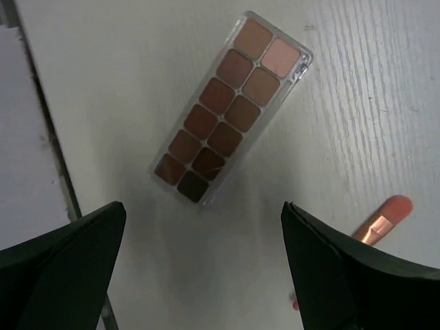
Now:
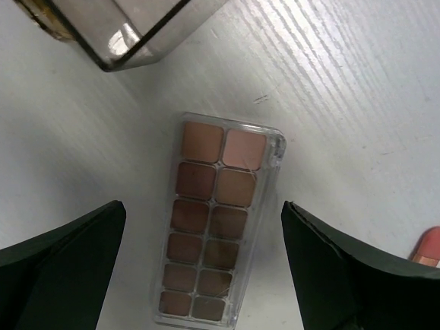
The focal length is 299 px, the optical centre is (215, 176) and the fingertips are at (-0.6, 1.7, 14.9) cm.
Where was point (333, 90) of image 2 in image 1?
[363, 42]
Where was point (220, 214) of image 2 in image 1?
[240, 104]
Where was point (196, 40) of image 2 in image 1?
out of view
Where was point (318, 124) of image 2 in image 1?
[341, 64]
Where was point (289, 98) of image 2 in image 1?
[328, 34]
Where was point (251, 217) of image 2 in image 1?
[262, 116]
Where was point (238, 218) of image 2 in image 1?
[252, 113]
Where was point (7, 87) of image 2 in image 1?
out of view
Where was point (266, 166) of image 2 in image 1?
[289, 78]
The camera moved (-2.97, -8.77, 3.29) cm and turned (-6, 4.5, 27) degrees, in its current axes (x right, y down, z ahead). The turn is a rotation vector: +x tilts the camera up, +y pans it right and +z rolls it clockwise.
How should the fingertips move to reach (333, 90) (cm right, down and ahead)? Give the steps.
Same point in image 1: (363, 42)
Lens distortion: small
Without the rotation = (363, 42) rotated by (6, -4.5, -27) degrees = (258, -43)
Shift in y = -43 - 90 = -133 px
Pixels from centre = -43 - 176 = -219 px
Depth = (focal length * move down - pixels from centre * move ahead) / shift = (299 * (-8.77) - (-219) * 3.29) / (-133) = (-2622.23 - (-720.51)) / (-133) = -1901.72 / (-133) = 14.3 cm
Right of the camera = (x - centre x) * depth / focal length = (333 - 215) * 14.3 / 299 = 5.6 cm
Down from the camera = (y - centre y) * depth / focal length = (90 - 176) * 14.3 / 299 = -4.1 cm
From the fingertips = (right, down, depth) - fingertips = (5.6, -4.1, 14.3) - (-0.6, 1.7, 14.9) = (6.2, -5.8, -0.6) cm
If I closed now, would that point be between the fingertips? no
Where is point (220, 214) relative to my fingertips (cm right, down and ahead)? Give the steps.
Same point in image 1: (240, 104)
Lens distortion: small
Without the rotation = (240, 104) rotated by (6, -4.5, -27) degrees = (174, 73)
Shift in y = 73 - 214 = -141 px
Pixels from centre = 73 - 176 = -103 px
Depth = (focal length * move down - pixels from centre * move ahead) / shift = (299 * (-8.77) - (-103) * 3.29) / (-141) = (-2622.23 - (-338.87)) / (-141) = -2283.36 / (-141) = 16.2 cm
Right of the camera = (x - centre x) * depth / focal length = (220 - 215) * 16.2 / 299 = 0.3 cm
Down from the camera = (y - centre y) * depth / focal length = (214 - 176) * 16.2 / 299 = 2.1 cm
From the fingertips = (right, down, depth) - fingertips = (0.3, 2.1, 16.2) - (-0.6, 1.7, 14.9) = (0.9, 0.4, 1.3) cm
If I closed now, would that point be between the fingertips? maybe
